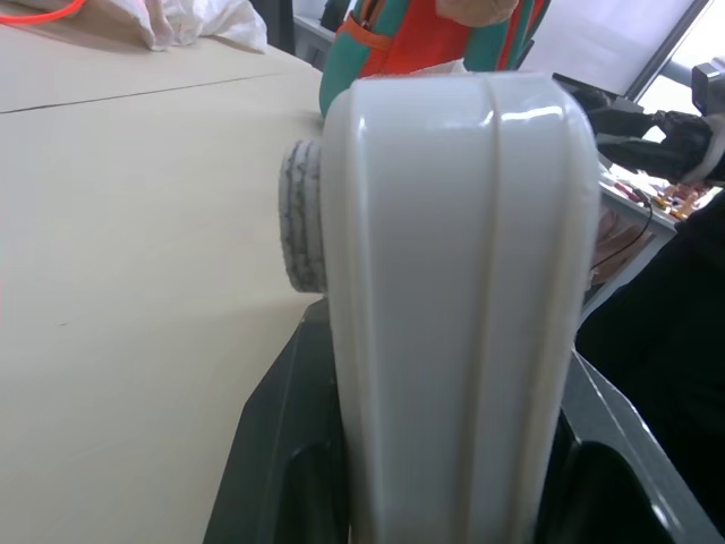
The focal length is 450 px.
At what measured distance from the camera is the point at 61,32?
14.24 inches

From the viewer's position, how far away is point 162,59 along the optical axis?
411 mm

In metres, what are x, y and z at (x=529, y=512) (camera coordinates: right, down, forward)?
(0.023, 0.033, 0.061)

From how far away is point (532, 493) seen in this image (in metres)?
0.061

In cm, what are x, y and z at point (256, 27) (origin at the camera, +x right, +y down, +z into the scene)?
(-13.5, -31.5, 56.5)

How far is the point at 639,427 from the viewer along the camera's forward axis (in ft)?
0.210

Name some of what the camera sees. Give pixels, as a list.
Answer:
- box [460,307]

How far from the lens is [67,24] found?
378 millimetres

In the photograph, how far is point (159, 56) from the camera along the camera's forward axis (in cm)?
41.6

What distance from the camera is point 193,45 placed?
492 mm

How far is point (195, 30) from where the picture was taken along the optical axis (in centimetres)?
45.4
